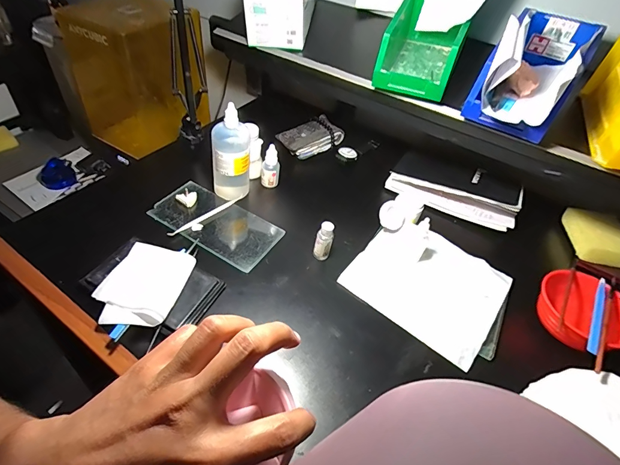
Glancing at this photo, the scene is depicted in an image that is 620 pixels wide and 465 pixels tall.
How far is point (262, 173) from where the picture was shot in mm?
619

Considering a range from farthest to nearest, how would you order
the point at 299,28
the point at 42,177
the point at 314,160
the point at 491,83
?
1. the point at 42,177
2. the point at 314,160
3. the point at 299,28
4. the point at 491,83

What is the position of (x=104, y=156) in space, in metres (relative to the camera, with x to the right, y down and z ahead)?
(-0.539, -0.199, 0.904)

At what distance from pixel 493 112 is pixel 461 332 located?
10.83 inches

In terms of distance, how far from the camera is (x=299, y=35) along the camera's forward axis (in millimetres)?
597

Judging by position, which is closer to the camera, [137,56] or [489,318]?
[489,318]

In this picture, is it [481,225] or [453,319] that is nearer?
[453,319]

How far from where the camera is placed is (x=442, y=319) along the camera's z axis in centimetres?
49.0

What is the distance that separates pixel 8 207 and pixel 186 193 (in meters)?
0.593

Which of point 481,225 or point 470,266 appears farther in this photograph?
point 481,225

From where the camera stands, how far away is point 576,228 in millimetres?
625

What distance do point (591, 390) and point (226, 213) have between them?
1.665 ft

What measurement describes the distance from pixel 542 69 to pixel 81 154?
0.985 m

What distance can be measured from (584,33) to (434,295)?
0.389m

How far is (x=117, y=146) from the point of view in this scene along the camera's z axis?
866 mm

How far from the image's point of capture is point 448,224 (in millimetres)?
644

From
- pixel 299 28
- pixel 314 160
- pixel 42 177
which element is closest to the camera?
pixel 299 28

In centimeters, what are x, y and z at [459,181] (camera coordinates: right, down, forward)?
(25.9, -9.0, 66.1)

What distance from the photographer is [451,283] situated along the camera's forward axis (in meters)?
0.530

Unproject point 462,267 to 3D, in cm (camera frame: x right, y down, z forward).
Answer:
(22.0, 5.1, 55.2)

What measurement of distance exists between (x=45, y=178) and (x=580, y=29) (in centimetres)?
102.9

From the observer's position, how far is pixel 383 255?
54.8 centimetres

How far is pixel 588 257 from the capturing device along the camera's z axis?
1.943 ft
